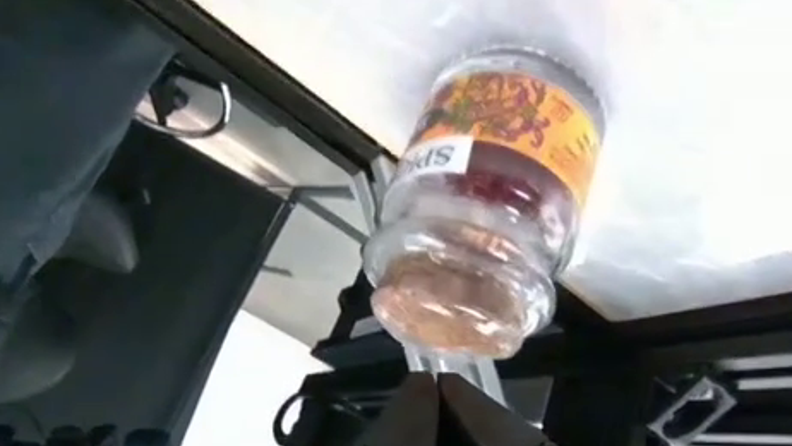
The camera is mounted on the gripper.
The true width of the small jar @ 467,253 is 4 centimeters.
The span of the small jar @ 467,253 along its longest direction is 6 centimeters.
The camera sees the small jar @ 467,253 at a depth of 10 centimeters.
